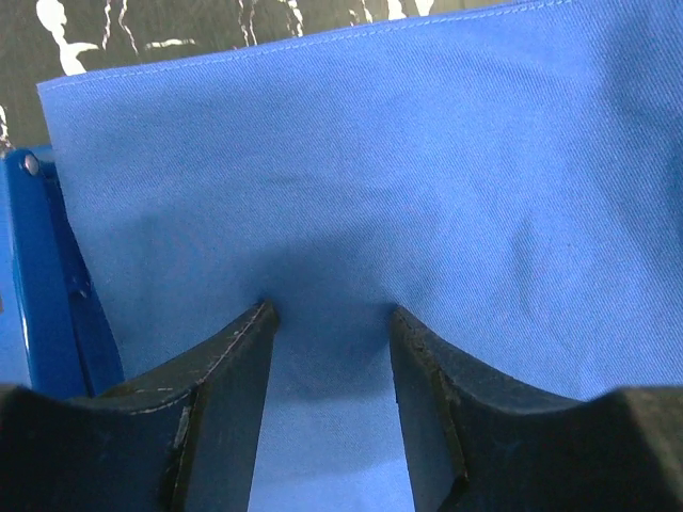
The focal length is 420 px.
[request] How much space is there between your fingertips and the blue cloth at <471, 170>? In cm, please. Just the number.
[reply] 6.8
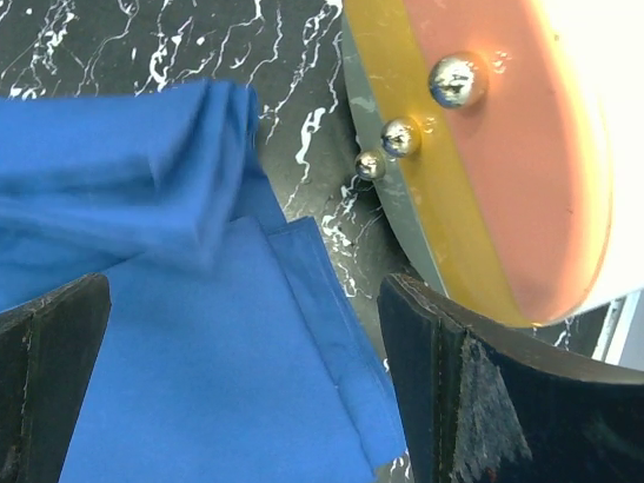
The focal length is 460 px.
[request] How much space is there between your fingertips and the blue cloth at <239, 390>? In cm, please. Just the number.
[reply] 18.9
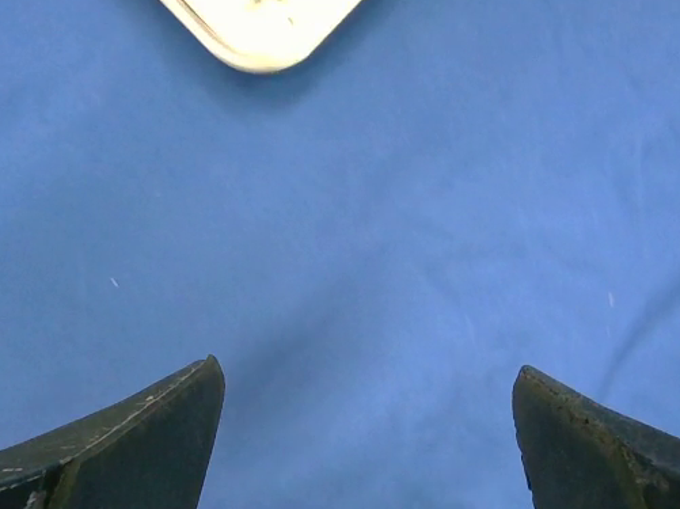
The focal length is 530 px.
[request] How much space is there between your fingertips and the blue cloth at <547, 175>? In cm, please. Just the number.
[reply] 16.0
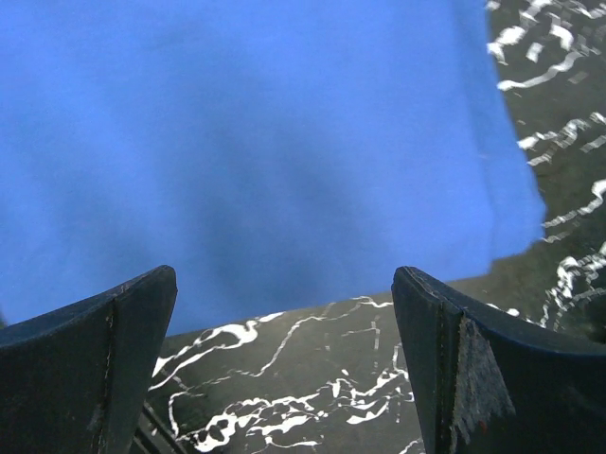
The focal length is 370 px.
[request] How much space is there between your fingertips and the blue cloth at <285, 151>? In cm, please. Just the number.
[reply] 12.2
